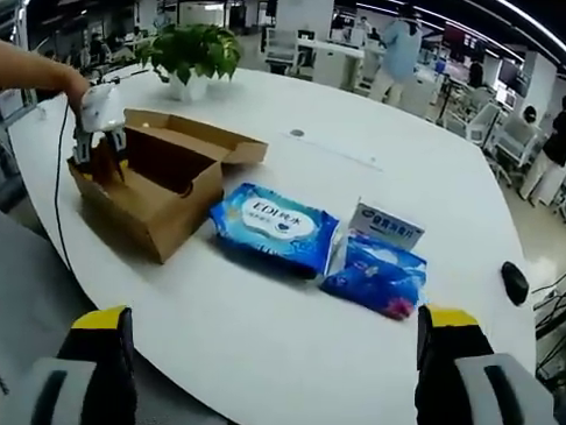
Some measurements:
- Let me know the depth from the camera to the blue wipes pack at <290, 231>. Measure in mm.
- 331mm
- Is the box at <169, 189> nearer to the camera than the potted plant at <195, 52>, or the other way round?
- The box
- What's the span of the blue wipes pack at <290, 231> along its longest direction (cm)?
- 17.1cm
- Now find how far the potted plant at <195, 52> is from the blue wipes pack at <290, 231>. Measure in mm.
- 674mm
